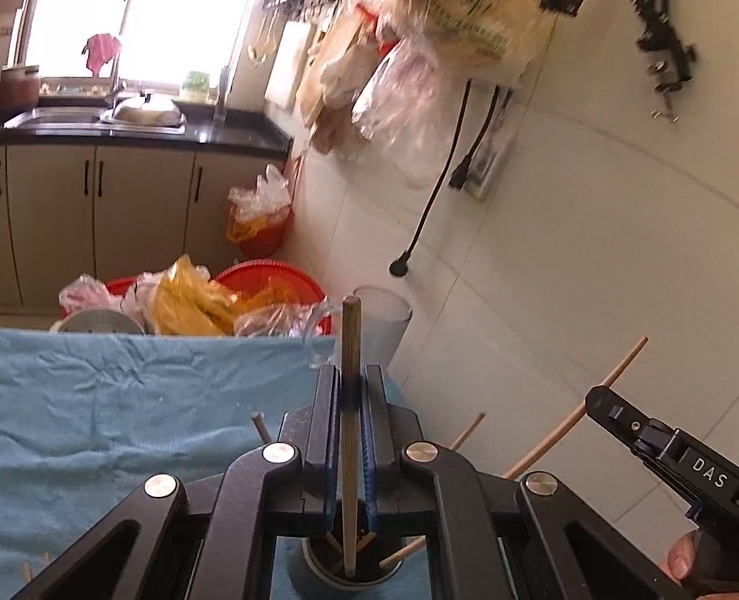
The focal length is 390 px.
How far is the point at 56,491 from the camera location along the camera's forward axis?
0.816ft

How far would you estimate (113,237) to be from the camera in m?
1.164

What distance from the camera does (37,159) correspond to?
0.861 metres

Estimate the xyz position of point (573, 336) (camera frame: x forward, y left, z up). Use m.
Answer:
(0.443, -0.261, -0.050)

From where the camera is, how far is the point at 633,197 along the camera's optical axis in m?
0.362

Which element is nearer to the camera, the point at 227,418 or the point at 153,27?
the point at 227,418

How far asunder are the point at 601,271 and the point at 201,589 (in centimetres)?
48.4

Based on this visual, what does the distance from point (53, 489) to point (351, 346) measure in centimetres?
37.6

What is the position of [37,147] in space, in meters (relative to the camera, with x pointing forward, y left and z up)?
(0.842, 1.099, 0.491)

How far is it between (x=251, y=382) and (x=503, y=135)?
0.504 meters

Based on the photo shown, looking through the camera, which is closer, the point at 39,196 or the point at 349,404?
the point at 349,404

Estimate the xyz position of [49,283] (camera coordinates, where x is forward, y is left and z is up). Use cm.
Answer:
(111.4, 124.3, 4.3)

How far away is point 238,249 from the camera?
56.12 inches

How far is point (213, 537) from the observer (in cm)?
5.5

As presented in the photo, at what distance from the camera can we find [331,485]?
3.01 inches

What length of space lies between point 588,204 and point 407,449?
453 mm

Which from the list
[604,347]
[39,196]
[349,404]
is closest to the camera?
[349,404]

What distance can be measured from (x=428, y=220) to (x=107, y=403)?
1.921ft

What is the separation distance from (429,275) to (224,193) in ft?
3.049

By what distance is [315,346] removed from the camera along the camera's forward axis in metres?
0.593

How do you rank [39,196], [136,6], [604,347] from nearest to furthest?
[604,347] → [39,196] → [136,6]

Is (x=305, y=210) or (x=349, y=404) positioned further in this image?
(x=305, y=210)

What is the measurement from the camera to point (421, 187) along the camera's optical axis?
62.8cm
